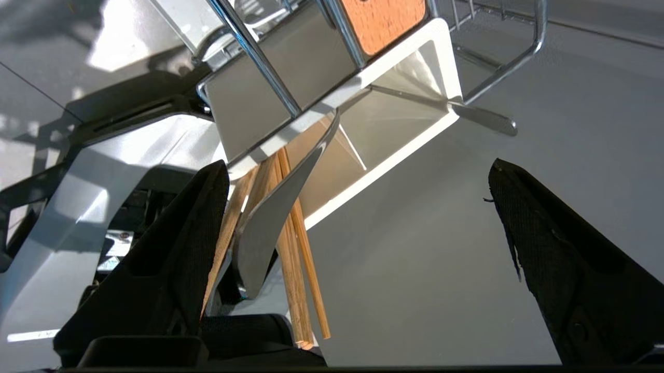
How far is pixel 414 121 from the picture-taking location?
0.762ft

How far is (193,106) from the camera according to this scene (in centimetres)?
48.3

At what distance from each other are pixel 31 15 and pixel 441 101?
681 millimetres

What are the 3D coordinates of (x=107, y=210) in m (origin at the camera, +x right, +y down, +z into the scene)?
(-0.339, 0.026, 0.502)

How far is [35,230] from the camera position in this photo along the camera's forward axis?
1.615ft

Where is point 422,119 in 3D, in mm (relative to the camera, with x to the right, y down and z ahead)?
(62, -50, 230)

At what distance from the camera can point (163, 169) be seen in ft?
1.651

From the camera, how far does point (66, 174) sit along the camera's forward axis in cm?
46.8

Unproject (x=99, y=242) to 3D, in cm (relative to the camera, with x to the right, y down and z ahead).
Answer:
(-36.4, 7.8, 52.0)

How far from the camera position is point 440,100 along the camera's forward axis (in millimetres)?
231

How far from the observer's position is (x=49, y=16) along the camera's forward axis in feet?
1.790

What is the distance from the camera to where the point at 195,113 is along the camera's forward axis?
1.552ft

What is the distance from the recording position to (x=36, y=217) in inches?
19.44
